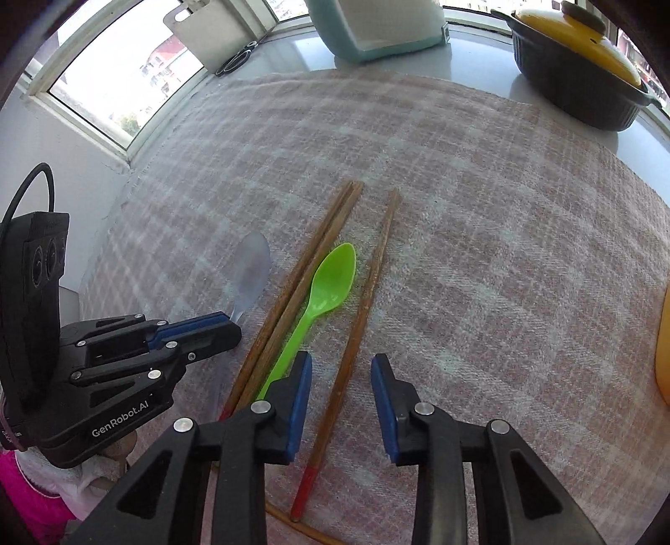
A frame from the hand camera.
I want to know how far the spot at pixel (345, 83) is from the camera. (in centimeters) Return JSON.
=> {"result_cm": 20.3}
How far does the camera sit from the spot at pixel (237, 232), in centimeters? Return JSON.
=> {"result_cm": 18.9}
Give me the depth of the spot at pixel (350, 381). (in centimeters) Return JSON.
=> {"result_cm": 13.2}
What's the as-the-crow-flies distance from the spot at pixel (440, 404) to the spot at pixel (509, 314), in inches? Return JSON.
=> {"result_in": 2.3}
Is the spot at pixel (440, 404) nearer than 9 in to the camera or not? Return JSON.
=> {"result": true}
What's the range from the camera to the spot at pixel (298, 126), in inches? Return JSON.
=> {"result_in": 8.0}
